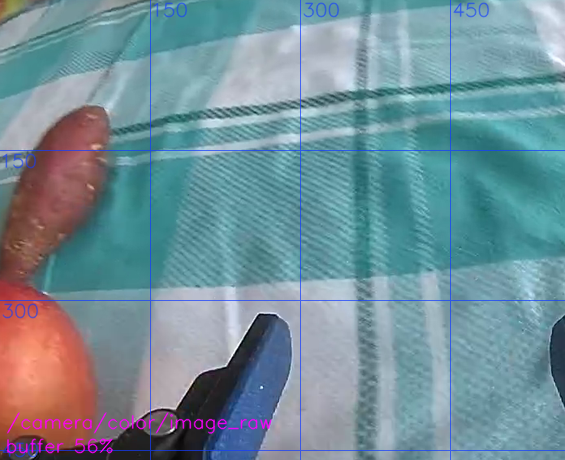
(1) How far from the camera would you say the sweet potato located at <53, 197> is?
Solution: 7.9 inches
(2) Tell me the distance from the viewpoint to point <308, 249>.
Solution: 7.0 inches
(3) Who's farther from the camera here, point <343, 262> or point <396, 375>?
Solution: point <343, 262>
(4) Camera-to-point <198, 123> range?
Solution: 9.5 inches
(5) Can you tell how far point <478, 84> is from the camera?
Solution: 8.0 inches
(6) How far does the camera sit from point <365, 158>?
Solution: 7.7 inches
